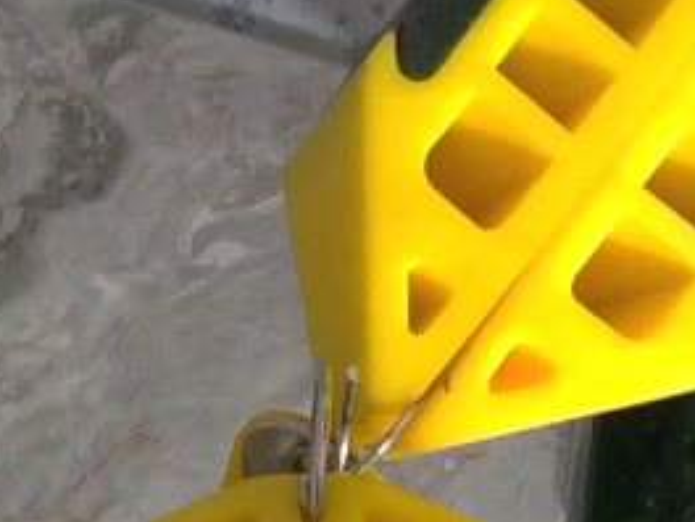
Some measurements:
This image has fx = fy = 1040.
**Pixel 232,117 — depth?**
Its depth is about 26.6 inches.

**38 inches — is pixel 172,502 closer than that to the camera?**
Yes

**Compute the depth of pixel 356,467 in camera coordinates.**
Pixel 356,467 sits about 4.2 inches away.

**How far into the scene is pixel 1,185, counting from the camera?**
Somewhere near 22.9 inches.

